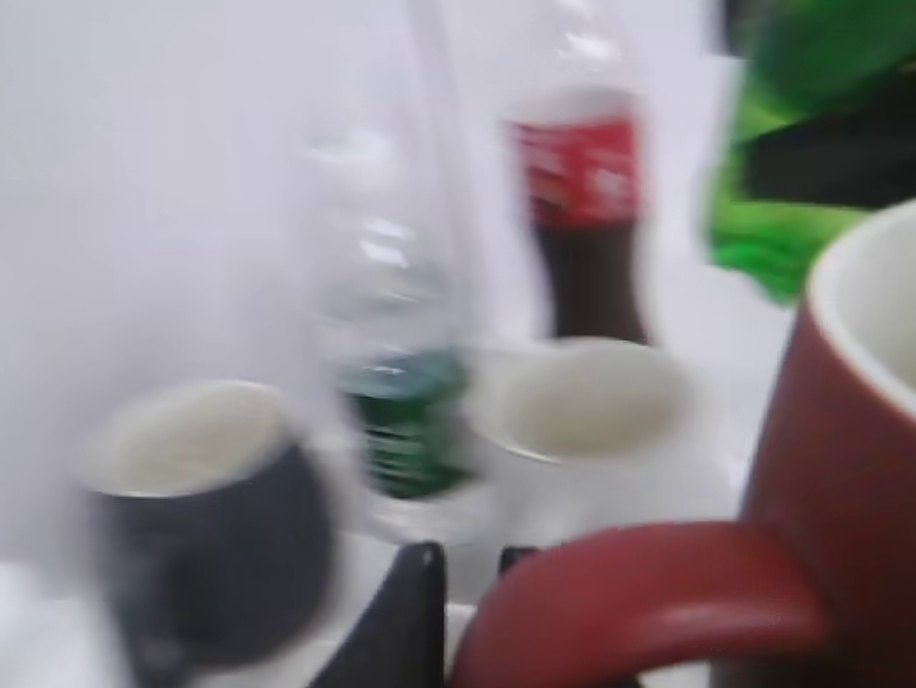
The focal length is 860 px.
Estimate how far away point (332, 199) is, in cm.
33.3
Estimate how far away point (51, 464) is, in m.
0.378
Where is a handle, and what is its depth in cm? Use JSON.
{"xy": [611, 629], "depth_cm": 6.9}
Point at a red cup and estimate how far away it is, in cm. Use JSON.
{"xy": [797, 629], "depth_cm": 7.0}
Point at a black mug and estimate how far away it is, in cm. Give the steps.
Location: (171, 465)
Edges: (170, 390), (252, 661)
Size in pixels = sqrt((252 - 170)**2 + (661 - 390)**2) = 283 px
Actual size ~ 11.8 cm
Distance from the camera = focal length * actual size / size in pixels = 860 * 11.8 / 283 = 35.9 cm
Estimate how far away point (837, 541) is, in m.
0.071
